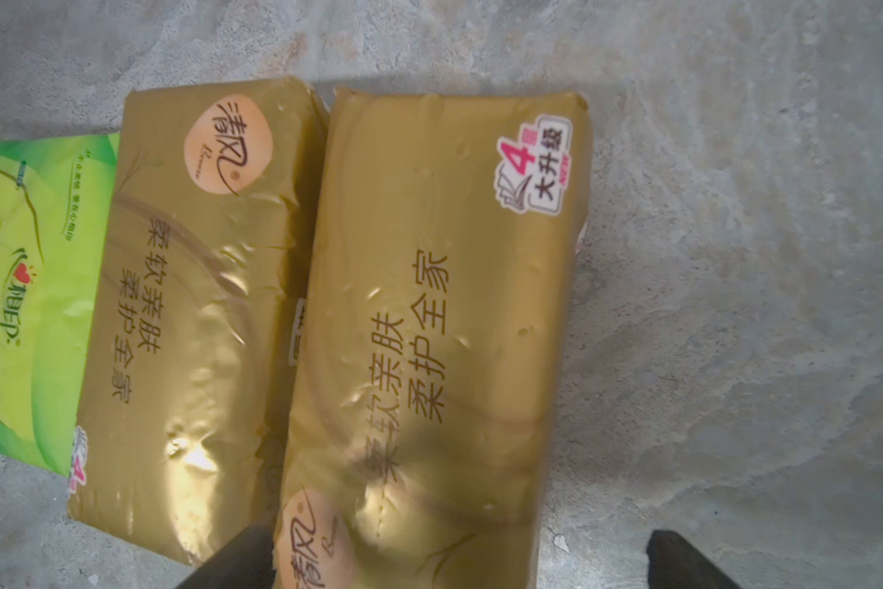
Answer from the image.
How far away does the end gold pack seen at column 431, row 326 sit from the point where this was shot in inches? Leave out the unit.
4

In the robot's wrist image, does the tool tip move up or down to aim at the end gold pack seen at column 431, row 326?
up

